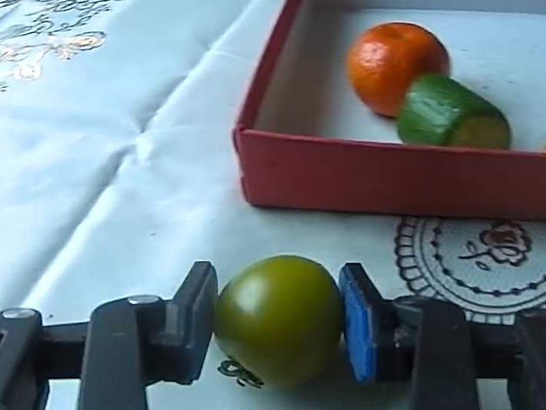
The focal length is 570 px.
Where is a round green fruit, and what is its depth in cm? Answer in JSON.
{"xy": [276, 327], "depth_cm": 12.6}
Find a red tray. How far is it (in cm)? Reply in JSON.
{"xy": [524, 187], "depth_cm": 17.7}
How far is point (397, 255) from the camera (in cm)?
18.6
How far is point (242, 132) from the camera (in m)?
0.188
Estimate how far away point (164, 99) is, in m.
0.278
